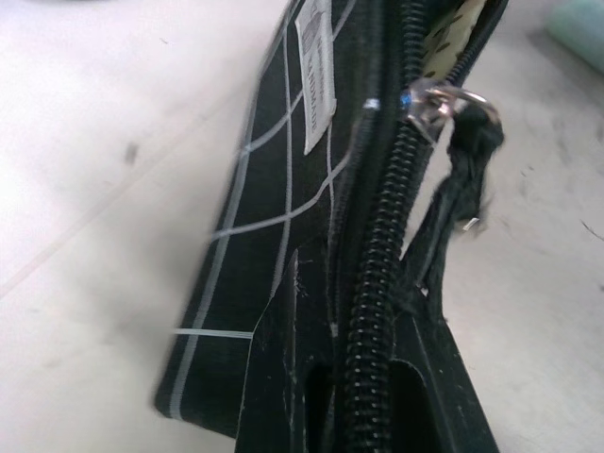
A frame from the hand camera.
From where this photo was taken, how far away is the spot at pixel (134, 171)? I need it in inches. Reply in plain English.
7.1 inches or so.
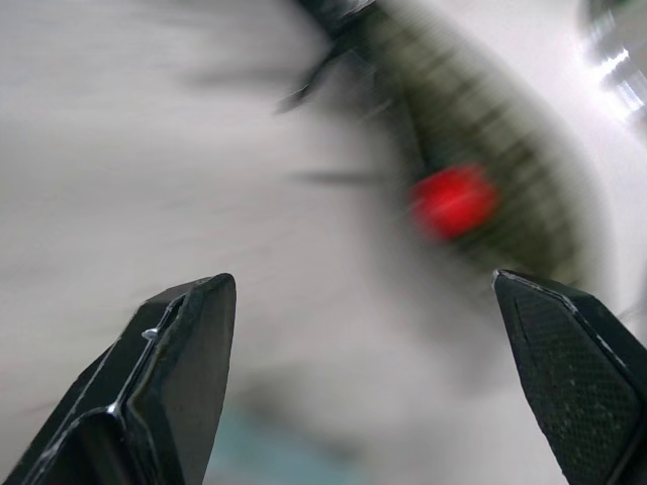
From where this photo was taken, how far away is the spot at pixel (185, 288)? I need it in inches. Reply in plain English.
3.3 inches or so.
